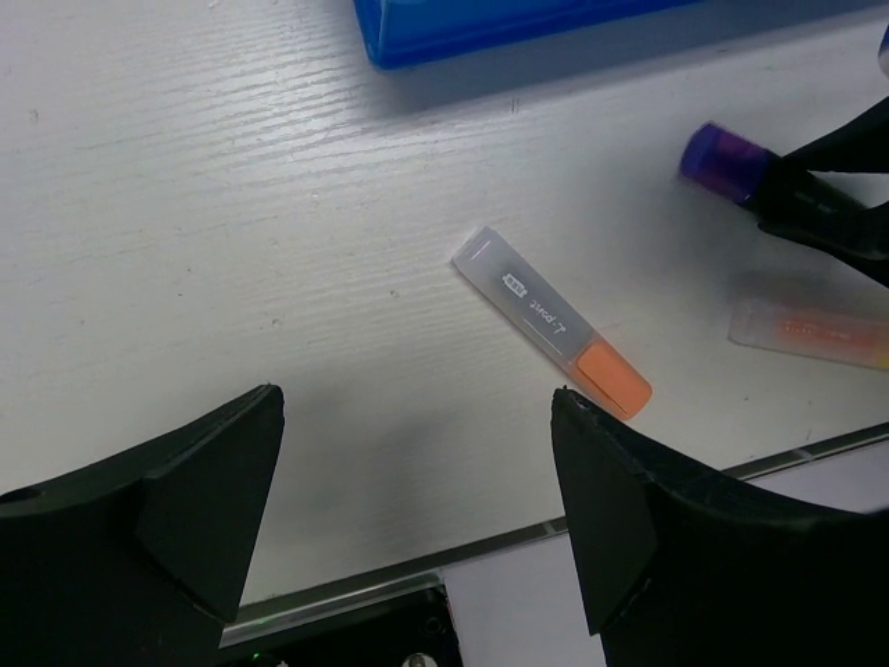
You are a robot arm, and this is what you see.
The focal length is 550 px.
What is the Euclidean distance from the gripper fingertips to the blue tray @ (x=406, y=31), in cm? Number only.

13.2

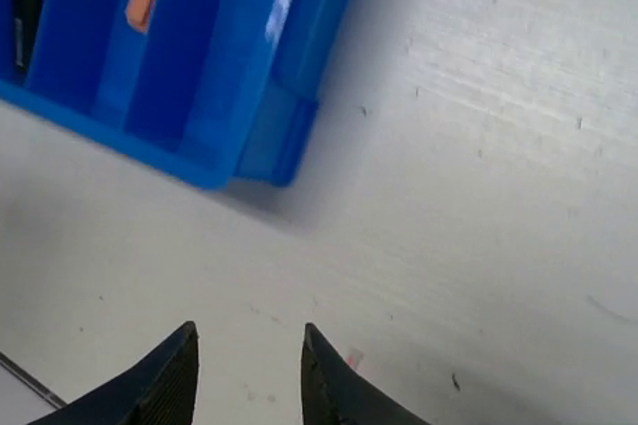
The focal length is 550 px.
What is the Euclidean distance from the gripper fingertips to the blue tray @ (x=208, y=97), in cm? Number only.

23.8

